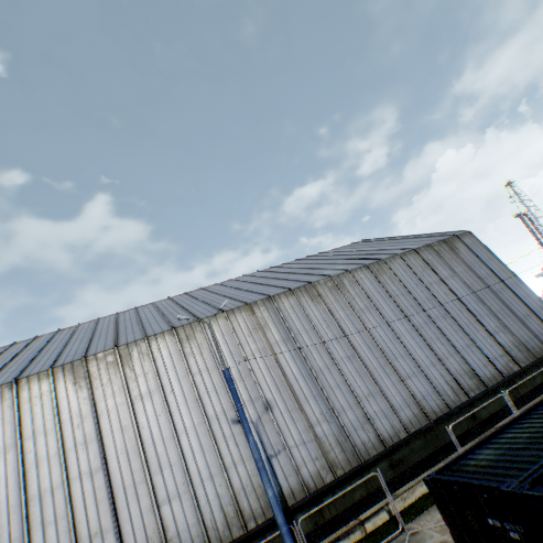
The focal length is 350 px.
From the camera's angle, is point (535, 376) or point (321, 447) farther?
point (535, 376)

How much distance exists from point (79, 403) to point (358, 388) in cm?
1330

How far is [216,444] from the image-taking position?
15.6 meters

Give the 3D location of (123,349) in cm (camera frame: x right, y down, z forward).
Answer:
(-738, 395, 1760)

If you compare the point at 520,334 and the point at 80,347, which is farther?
the point at 520,334

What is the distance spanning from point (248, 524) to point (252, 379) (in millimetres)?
5905

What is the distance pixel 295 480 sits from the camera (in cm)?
1522

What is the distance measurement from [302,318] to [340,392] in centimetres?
451

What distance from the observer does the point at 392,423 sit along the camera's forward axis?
17372mm

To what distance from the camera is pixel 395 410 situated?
1779cm

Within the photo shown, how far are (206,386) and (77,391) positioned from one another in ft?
19.0

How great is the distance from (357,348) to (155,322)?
12.0 metres

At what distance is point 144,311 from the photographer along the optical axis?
88.0ft

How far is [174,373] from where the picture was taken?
17.3 meters

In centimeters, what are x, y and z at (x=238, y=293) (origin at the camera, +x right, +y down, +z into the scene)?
(-231, 160, 2450)

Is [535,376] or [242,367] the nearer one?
[242,367]

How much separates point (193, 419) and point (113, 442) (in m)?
3.37

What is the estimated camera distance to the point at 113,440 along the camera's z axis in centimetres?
1513

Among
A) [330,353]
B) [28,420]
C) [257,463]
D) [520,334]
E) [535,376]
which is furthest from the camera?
[520,334]

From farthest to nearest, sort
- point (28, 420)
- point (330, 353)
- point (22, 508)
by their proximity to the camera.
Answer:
point (330, 353), point (28, 420), point (22, 508)

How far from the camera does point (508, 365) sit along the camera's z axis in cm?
2045

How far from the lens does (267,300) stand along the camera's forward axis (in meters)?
20.7

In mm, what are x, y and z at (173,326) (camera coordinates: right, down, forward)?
(-5324, 3036, 19105)
